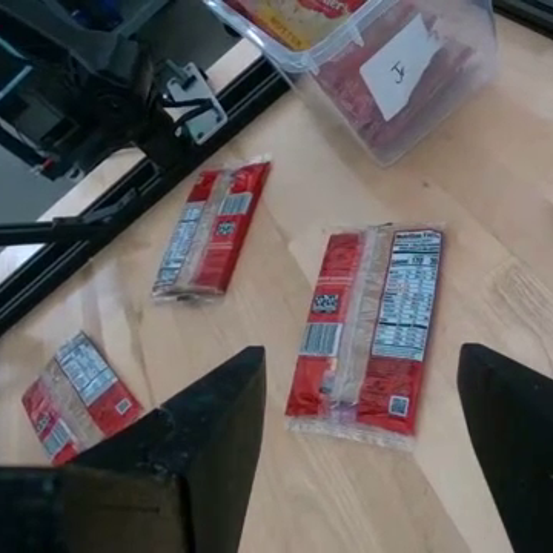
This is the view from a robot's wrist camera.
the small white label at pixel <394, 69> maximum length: 0.06 m
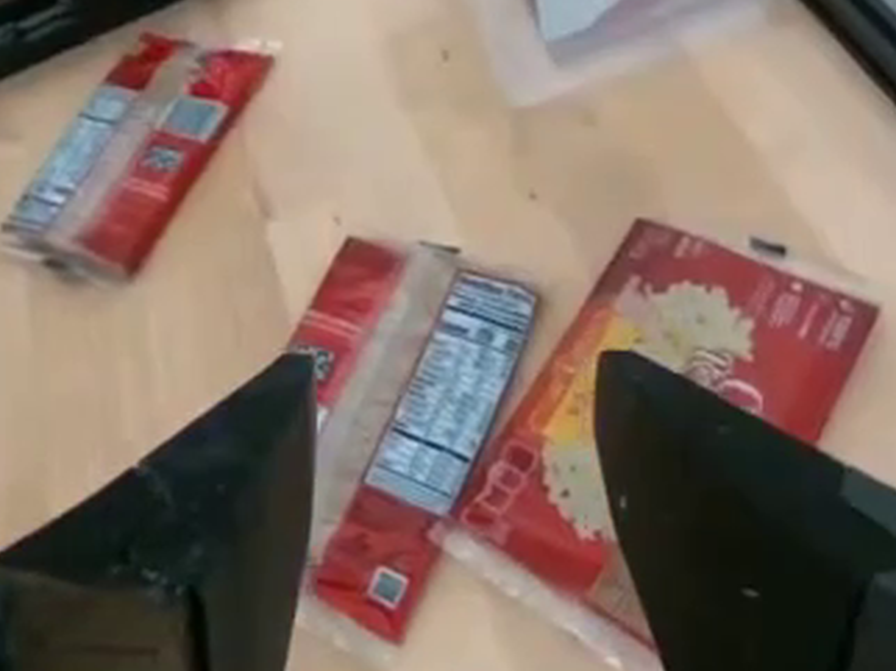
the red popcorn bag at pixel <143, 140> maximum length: 0.16 m
